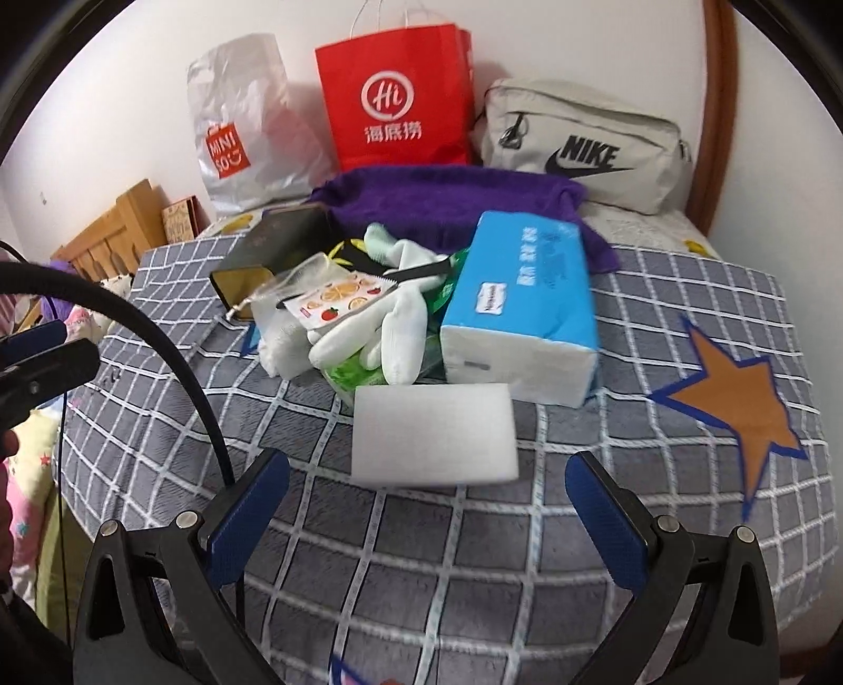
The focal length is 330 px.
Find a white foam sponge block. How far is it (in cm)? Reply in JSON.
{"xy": [414, 436], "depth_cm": 15.5}
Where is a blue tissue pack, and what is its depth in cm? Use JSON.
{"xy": [519, 324], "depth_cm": 16.7}
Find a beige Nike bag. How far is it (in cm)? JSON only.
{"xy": [575, 131], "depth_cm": 35.4}
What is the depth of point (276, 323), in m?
0.212
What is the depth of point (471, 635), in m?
0.112
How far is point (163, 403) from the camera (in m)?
0.206
